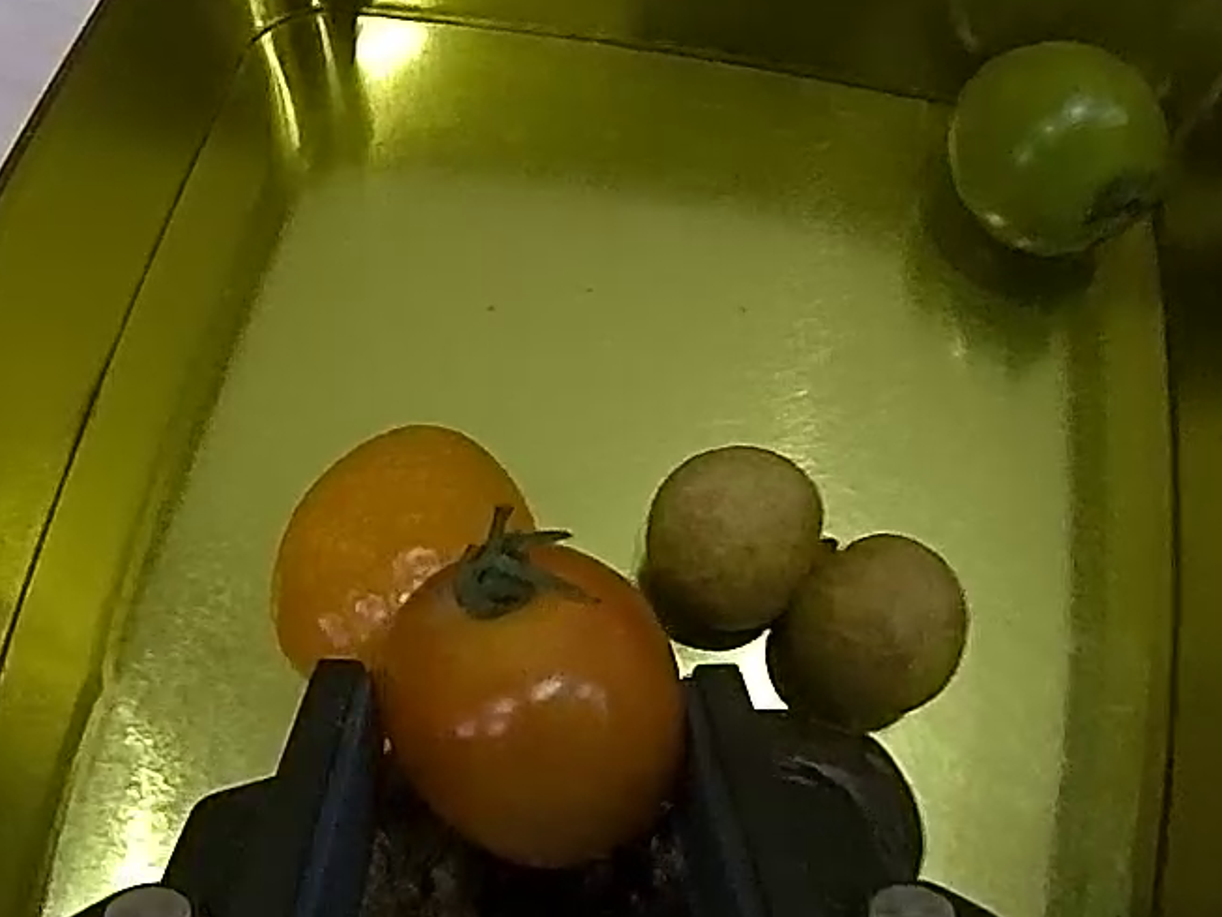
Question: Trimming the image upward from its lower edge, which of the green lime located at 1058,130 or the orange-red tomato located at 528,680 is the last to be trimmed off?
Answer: The green lime.

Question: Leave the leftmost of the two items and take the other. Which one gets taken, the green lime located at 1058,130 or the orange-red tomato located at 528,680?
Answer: The green lime.

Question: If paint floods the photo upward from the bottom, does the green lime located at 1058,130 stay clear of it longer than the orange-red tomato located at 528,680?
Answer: Yes.

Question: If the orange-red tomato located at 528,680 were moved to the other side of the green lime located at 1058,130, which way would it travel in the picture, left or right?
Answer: Right.

